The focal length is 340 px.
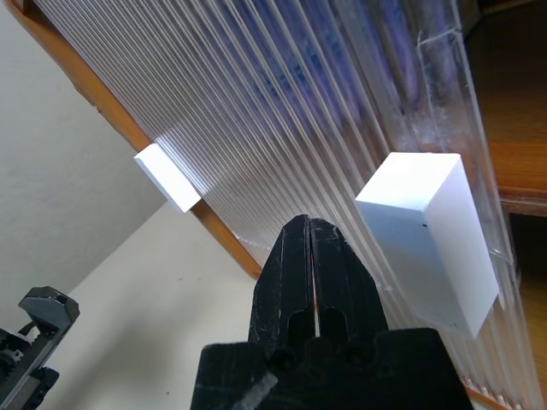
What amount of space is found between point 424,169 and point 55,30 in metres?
0.25

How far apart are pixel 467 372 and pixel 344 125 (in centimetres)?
15.5

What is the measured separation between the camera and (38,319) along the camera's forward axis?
236mm

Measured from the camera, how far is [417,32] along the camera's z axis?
76 millimetres

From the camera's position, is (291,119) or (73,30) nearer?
(291,119)

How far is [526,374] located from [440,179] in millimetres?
128

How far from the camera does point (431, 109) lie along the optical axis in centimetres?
8.7

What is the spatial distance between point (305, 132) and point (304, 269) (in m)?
0.06

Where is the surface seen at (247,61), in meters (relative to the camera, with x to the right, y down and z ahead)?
(-0.008, -0.050, 0.117)

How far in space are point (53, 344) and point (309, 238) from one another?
0.25 meters

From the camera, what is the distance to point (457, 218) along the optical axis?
0.279ft

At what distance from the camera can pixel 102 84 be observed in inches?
8.96

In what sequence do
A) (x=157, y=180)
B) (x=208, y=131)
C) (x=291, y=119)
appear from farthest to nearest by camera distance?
(x=157, y=180), (x=208, y=131), (x=291, y=119)

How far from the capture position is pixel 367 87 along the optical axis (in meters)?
0.09

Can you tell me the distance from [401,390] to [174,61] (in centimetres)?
13.2

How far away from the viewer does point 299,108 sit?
0.12 meters

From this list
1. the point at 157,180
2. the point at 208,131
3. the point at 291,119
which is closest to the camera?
the point at 291,119

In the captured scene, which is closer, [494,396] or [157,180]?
[494,396]

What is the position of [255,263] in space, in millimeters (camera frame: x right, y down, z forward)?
(-15, 57, 323)

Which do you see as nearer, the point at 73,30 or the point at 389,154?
the point at 389,154

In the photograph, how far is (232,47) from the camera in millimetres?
117

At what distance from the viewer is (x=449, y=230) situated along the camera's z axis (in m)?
0.08

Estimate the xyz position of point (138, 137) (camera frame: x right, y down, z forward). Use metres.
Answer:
(-0.095, -0.049, 0.241)
